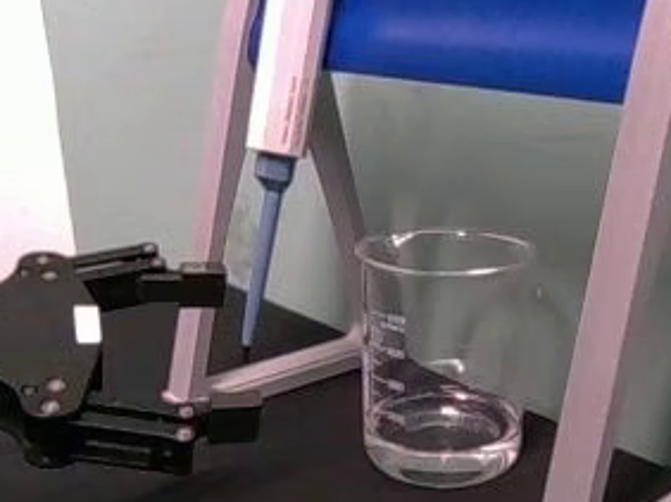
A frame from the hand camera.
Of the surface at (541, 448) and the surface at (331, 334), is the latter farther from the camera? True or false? True
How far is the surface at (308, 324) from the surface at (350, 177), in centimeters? 15.8 cm
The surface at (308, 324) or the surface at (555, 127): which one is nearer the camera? The surface at (555, 127)
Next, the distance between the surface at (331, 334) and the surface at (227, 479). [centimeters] 23.2 cm
